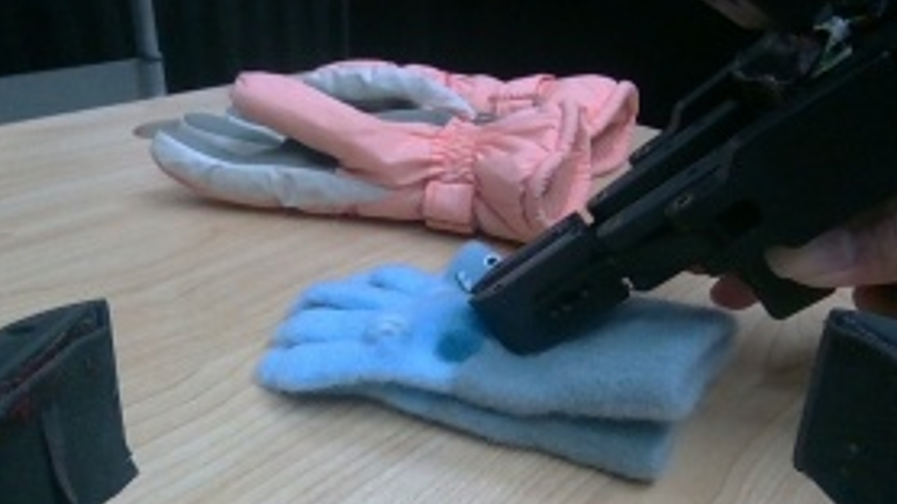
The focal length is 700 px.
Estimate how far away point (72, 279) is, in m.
0.28
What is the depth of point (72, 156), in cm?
41.4
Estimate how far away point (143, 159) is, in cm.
41.2
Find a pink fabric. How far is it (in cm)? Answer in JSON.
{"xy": [492, 179], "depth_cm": 29.4}
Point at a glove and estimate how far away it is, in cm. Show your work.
Location: (382, 337)
Edge pixels: (302, 298), (697, 395)
Size in the image = sqrt((697 - 302)**2 + (395 - 298)**2) = 407 px
Real size ~ 13.1 cm
Depth = focal length * real size / size in the image = 700 * 13.1 / 407 = 22.5 cm
